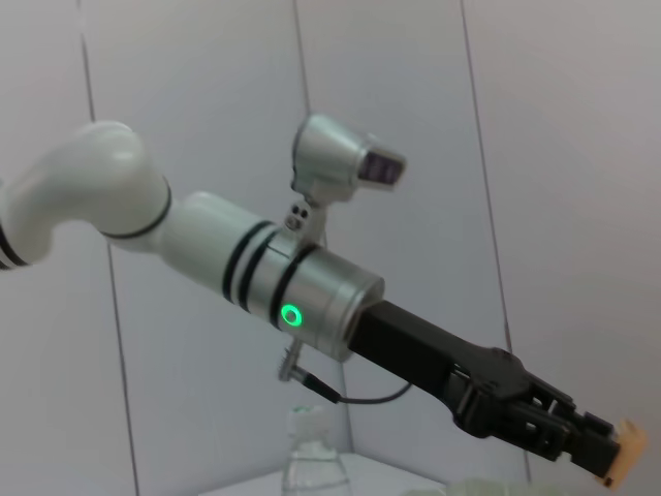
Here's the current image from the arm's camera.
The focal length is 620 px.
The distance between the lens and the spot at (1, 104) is 82.8 cm.
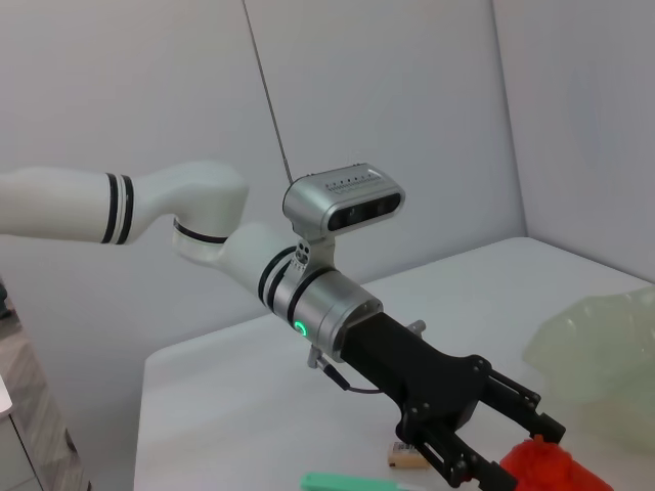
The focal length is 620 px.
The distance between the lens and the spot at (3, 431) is 146.4 cm.
